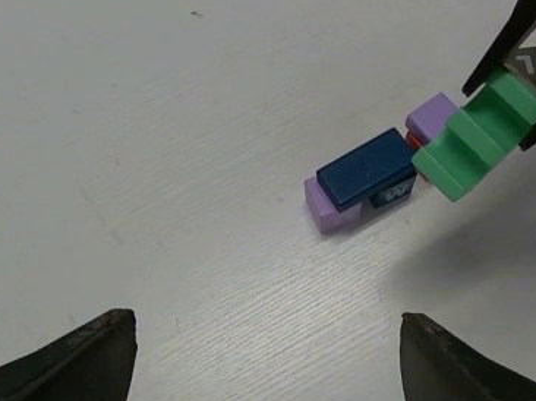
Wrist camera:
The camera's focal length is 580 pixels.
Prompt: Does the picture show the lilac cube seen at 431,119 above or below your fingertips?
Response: Above

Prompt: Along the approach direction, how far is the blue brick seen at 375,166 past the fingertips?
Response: 196 millimeters

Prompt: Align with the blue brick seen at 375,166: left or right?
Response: Right

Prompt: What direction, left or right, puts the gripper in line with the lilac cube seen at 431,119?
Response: Right

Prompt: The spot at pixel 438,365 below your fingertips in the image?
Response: Yes

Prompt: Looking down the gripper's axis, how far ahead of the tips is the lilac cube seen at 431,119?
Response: 225 millimeters

